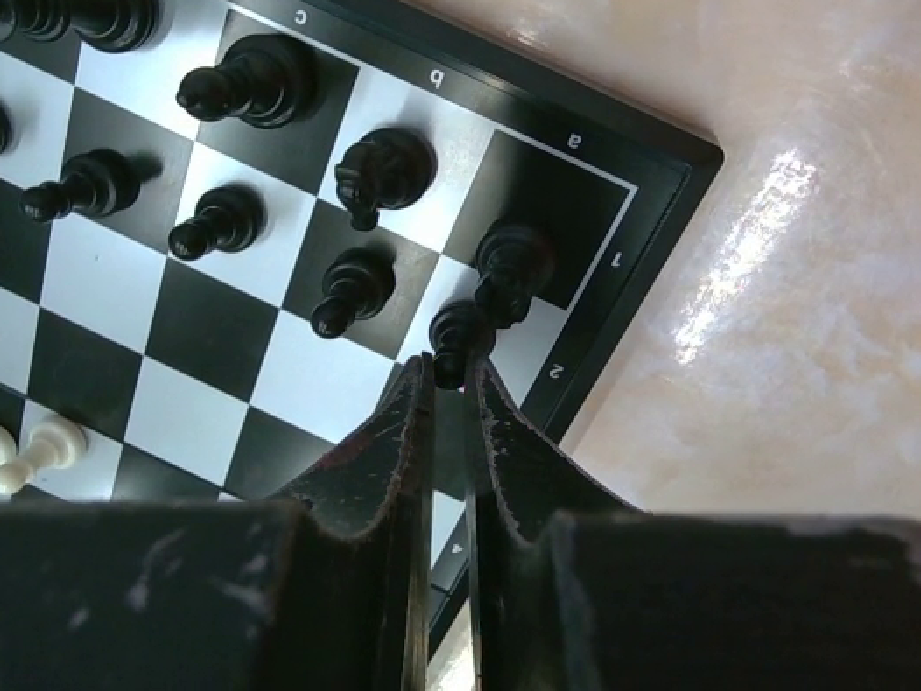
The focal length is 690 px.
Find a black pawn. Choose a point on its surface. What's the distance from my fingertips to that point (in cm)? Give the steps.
Where the fingertips would meet: pixel (453, 370), depth ≈ 14.9 cm
Black pawn: pixel (359, 280), depth ≈ 15.8 cm
Forward = object depth − fingertip depth = 15.8 − 14.9 = 0.9 cm
Right of the fingertips ≈ -2.2 cm
Down from the fingertips ≈ -1.9 cm
Straight-line distance = √(forward² + right² + down²) = √(0.9² + (-2.2)² + (-1.9)²) = 3.0 cm
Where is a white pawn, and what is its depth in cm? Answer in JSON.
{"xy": [56, 445], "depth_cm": 19.4}
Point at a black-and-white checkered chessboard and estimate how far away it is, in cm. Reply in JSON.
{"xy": [203, 389], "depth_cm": 18.5}
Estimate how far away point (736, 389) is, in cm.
17.6
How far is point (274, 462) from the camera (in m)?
0.19
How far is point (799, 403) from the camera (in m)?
0.17
